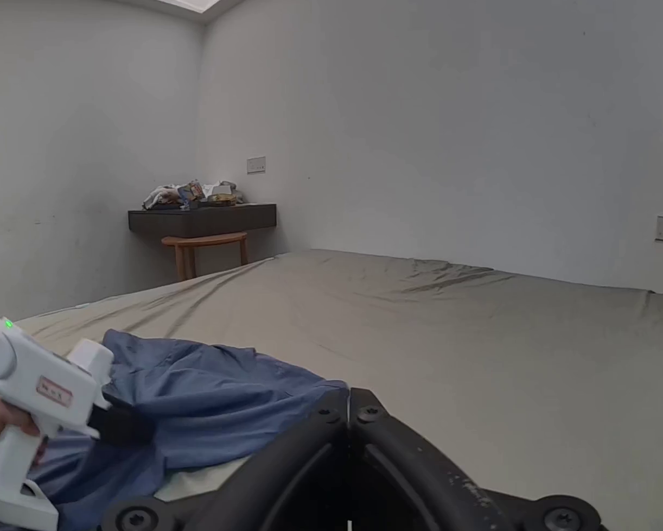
Given the dark wall shelf located at [203, 221] and the shirt located at [214, 399], return the one farther from the camera. The farther one is the dark wall shelf.
What depth would a depth sensor at the camera report for the point at [281, 55]? I'd estimate 160.3 cm.
how far is it the dark wall shelf located at [203, 221] to the point at [601, 307] 171.0 cm or so.
Distance from camera to the point at [601, 307] minus distance to the point at [472, 366]: what is it? Looks like 19.0 cm.
what is the distance from camera to the point at [503, 341] minus the distance to the point at [480, 419] Estimated 22.1 cm.
Distance of the shirt located at [214, 399] relative to the point at [472, 366]? Best guess: 44.0 cm.
